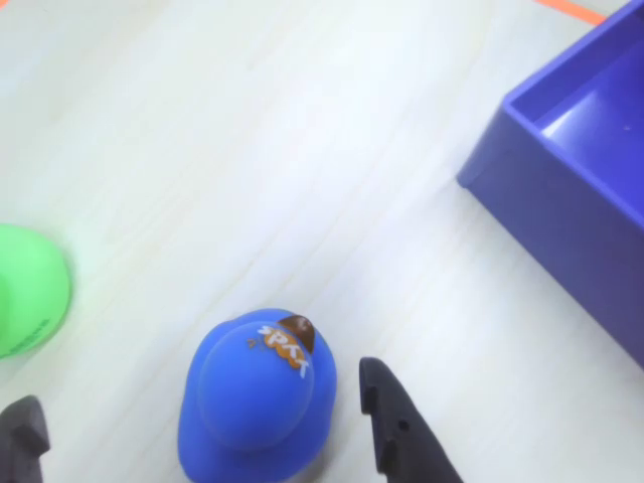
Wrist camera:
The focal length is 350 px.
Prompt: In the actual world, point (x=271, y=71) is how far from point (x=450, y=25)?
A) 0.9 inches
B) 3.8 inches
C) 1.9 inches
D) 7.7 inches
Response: B

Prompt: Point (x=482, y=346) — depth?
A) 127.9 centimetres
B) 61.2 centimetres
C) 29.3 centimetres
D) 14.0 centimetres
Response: D

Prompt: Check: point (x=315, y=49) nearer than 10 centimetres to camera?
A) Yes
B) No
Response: B

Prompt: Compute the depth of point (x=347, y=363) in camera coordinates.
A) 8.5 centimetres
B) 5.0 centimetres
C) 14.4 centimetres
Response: C

